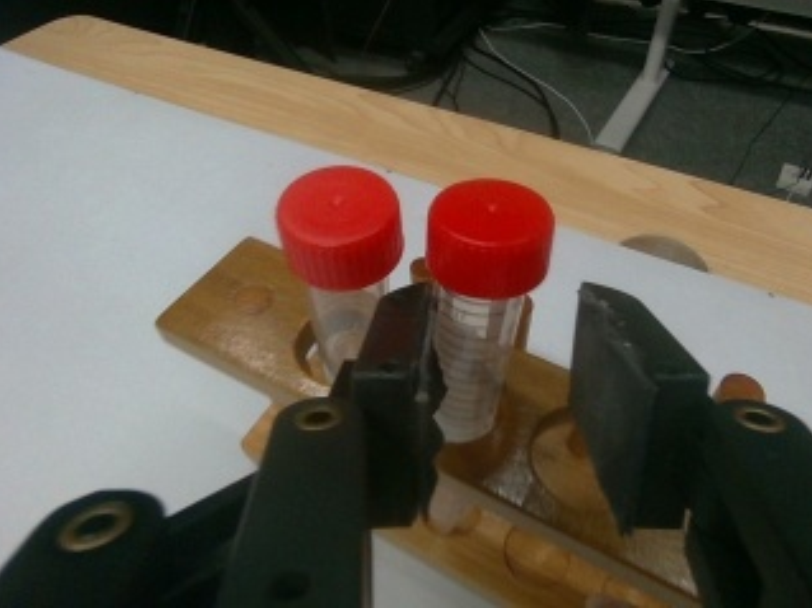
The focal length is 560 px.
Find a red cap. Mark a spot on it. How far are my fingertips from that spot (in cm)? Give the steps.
Where the fingertips would meet: pixel (493, 334), depth ~ 11.2 cm
Red cap: pixel (339, 220), depth ~ 8.9 cm
Forward = object depth - fingertip depth = 8.9 - 11.2 = -2.3 cm
Right of the fingertips ~ -2.7 cm
Down from the fingertips ~ -2.0 cm
Straight-line distance = sqrt(forward**2 + right**2 + down**2) = sqrt((-2.3)**2 + (-2.7)**2 + (-2.0)**2) = 4.1 cm
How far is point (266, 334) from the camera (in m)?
0.131
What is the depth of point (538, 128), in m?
1.444
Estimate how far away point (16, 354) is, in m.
0.234
